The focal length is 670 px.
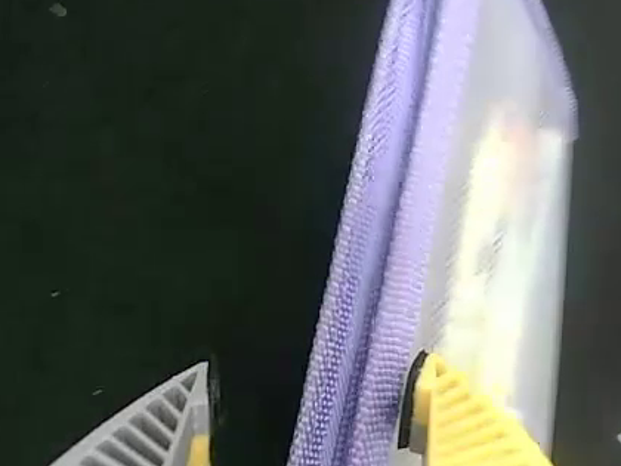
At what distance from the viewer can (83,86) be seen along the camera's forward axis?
0.236 meters

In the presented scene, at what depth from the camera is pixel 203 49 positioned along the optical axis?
27.0cm

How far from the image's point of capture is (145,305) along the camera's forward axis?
0.220m

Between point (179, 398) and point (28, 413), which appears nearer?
point (179, 398)

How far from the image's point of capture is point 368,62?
0.316 meters

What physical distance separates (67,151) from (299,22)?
126 mm

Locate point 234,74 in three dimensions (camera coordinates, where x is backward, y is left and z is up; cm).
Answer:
(-27.4, 3.1, 6.4)

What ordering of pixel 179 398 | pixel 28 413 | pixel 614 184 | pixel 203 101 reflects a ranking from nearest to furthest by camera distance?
pixel 179 398 → pixel 28 413 → pixel 203 101 → pixel 614 184

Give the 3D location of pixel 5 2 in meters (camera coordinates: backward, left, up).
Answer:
(-0.230, 0.103, 0.077)

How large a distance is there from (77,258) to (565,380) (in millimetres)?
225

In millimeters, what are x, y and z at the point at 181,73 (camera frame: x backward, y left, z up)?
(-260, 50, 61)

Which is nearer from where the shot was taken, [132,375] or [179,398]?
[179,398]

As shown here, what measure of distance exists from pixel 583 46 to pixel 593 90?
2.9 cm

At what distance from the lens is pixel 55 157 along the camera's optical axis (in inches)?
8.73

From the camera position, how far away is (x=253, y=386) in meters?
0.229

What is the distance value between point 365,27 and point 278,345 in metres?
0.162

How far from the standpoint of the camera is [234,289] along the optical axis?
9.44 inches

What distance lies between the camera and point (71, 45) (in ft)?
0.787

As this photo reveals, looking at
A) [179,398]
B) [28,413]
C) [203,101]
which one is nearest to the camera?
[179,398]

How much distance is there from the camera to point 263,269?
24.9 centimetres

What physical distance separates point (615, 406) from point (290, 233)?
0.187 metres

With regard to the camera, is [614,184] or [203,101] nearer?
[203,101]

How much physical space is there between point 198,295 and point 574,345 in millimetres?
192
